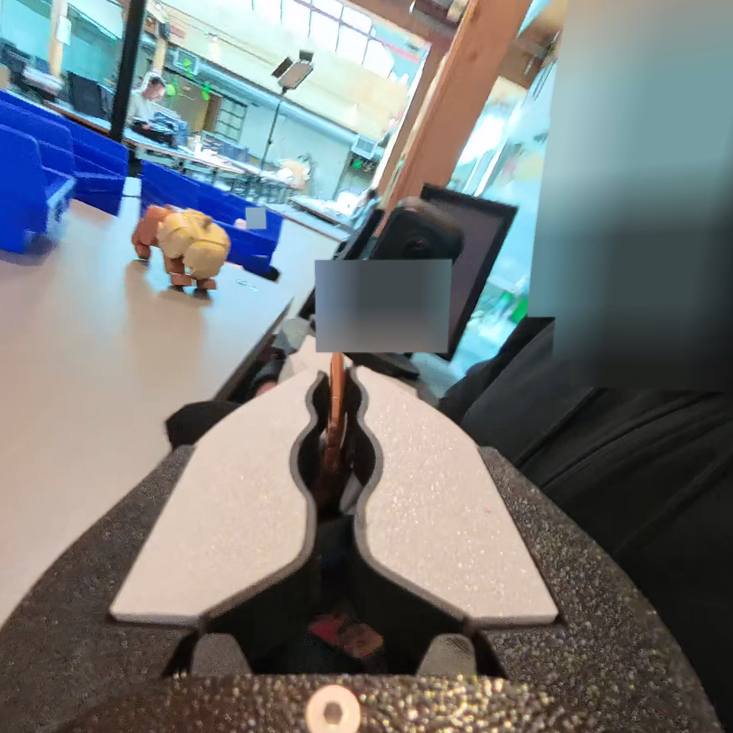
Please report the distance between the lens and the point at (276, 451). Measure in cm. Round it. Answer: 9 cm
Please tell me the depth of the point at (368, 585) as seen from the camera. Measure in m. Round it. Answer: 0.07 m
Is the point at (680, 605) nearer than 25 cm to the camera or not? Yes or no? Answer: Yes
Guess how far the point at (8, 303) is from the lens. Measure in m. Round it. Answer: 0.32 m
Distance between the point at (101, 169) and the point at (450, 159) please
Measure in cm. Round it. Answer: 125 cm
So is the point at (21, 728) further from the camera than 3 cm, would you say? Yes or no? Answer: Yes
